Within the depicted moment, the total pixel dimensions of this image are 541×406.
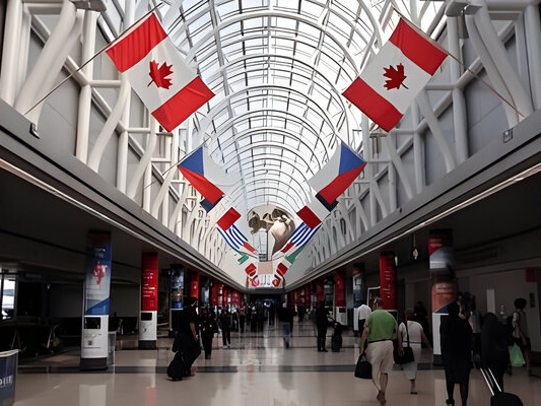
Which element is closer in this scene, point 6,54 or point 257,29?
point 6,54

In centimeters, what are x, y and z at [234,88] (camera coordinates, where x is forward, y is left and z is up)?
(3888, 242, 777)

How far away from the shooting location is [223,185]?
64.4 feet

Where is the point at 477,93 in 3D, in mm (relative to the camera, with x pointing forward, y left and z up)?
(13746, -5015, 2643)

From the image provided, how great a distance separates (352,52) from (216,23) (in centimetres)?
723

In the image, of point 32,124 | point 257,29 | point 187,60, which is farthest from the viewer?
point 257,29

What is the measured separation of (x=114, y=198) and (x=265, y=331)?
26.4 metres

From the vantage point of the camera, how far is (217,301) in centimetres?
5887

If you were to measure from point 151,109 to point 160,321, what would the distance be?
39186 millimetres

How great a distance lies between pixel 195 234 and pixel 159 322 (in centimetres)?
1543

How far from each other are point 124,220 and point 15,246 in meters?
5.84

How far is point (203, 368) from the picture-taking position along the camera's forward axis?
606 inches

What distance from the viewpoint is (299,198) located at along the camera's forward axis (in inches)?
2638

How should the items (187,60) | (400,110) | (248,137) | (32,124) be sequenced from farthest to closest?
(248,137) > (187,60) > (400,110) > (32,124)

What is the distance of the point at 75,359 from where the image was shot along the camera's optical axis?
1844cm

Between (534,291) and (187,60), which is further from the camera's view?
(187,60)

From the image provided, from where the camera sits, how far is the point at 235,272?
246 ft

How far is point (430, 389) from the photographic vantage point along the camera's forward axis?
1134 cm

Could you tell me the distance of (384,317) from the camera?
9916 millimetres

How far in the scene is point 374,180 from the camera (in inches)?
972

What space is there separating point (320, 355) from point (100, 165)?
942 cm

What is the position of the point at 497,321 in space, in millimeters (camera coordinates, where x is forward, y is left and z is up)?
(8046, -3225, -1677)

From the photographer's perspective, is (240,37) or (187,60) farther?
(240,37)
